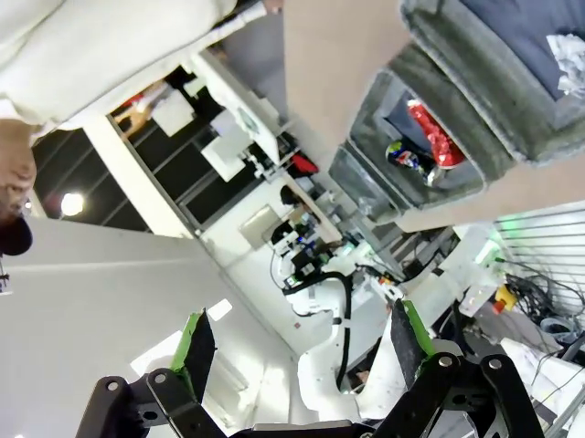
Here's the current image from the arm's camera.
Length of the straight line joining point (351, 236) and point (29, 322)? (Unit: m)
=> 2.240 metres
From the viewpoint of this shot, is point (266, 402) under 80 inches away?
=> no
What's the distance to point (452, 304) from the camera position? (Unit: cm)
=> 87.4 centimetres
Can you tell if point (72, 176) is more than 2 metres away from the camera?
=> yes
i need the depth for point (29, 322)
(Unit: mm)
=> 1436 millimetres
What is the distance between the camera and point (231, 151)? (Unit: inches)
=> 228.5 inches
